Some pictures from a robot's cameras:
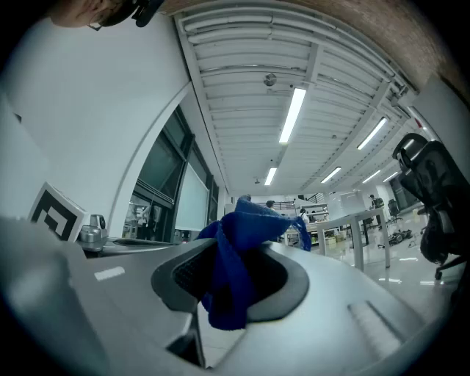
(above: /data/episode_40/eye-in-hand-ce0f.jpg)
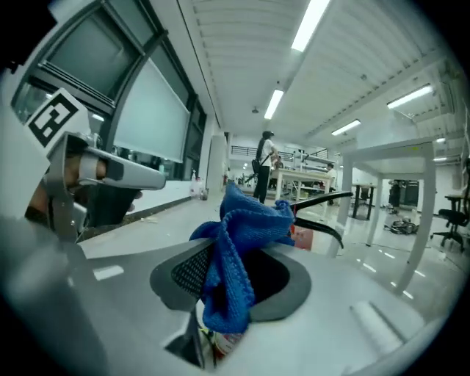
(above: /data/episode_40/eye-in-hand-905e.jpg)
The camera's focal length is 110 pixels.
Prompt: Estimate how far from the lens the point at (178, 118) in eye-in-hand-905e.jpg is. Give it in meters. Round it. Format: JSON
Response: {"value_m": 1.9}

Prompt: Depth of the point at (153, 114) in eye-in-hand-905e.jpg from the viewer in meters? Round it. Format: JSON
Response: {"value_m": 1.2}

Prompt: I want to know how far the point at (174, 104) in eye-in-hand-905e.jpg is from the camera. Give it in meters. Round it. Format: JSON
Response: {"value_m": 1.6}

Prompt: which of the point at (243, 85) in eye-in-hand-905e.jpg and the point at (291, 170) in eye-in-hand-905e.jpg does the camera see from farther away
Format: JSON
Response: {"value": "point at (243, 85) in eye-in-hand-905e.jpg"}

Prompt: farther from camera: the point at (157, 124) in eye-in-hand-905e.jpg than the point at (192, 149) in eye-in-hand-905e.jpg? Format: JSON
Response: {"value": false}

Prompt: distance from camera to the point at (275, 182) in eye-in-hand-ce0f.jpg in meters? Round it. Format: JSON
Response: {"value_m": 4.4}

